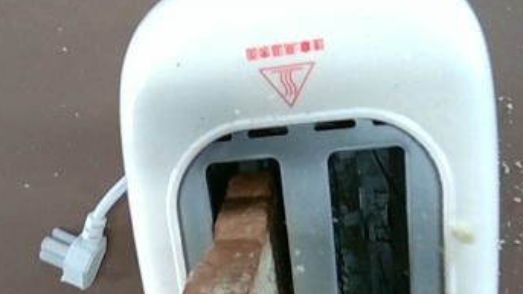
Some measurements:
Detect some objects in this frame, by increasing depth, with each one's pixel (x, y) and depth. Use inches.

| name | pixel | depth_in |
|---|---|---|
| bread crumb | [464, 232] | 7.7 |
| white power plug | [80, 258] | 14.7 |

